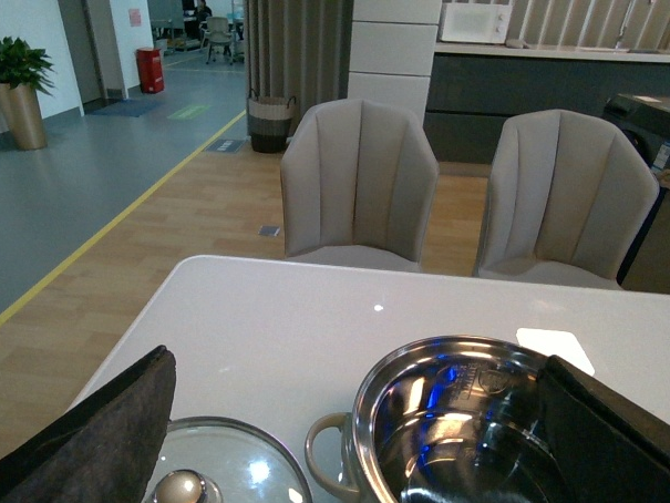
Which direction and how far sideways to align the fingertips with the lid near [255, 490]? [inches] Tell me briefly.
Estimate: 2.7 inches to the left.
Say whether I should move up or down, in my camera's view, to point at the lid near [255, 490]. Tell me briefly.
Down, in the camera frame.
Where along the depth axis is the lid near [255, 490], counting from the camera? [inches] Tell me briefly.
17.4 inches from the camera.
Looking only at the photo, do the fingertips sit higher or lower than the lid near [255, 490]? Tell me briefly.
In the photo, the fingertips appear higher than the lid near [255, 490].
